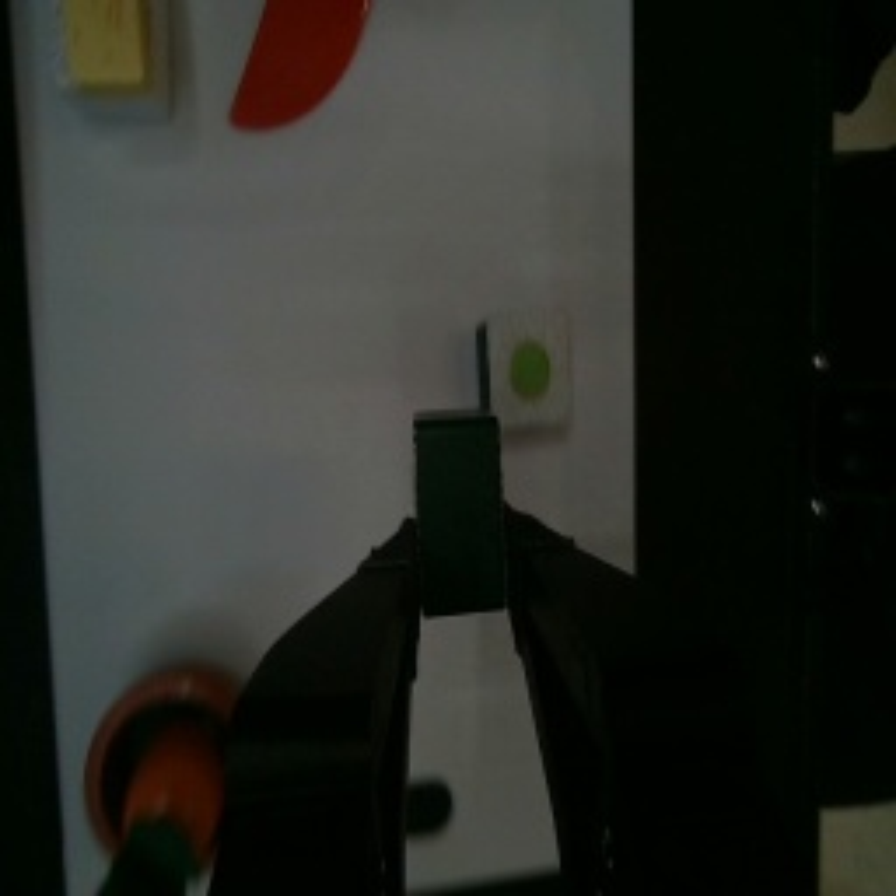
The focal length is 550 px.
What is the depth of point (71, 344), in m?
0.229
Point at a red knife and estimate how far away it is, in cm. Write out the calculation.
Position in the image: (302, 47)
Edge pixels: (252, 47), (342, 77)
Apparent size = sqrt((342 - 252)^2 + (77 - 47)^2) = 95 px
Real size ≈ 3.8 cm
Distance = focal length * real size / apparent size = 550 * 3.8 / 95 = 22.0 cm
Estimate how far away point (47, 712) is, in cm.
24.0
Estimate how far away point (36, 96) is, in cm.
21.9
